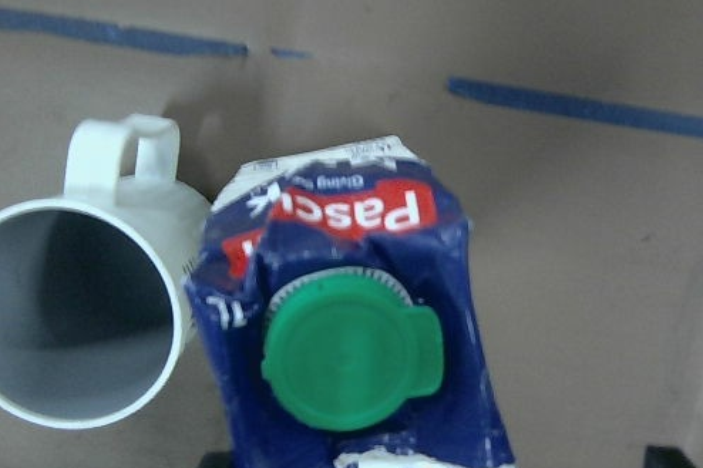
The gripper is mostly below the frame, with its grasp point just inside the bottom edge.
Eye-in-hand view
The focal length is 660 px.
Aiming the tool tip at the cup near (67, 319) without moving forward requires 6.1 inches left and 0.1 inches up.
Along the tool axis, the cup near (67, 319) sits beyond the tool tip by 5.3 inches.
